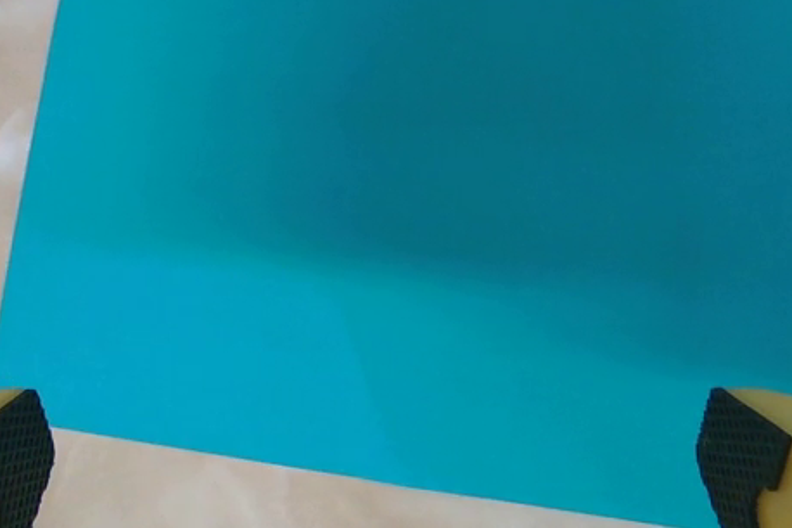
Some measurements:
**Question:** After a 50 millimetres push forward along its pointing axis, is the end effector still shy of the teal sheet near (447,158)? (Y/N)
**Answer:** Y.

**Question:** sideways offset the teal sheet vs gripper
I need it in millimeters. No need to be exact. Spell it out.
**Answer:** Right seventeen millimetres.

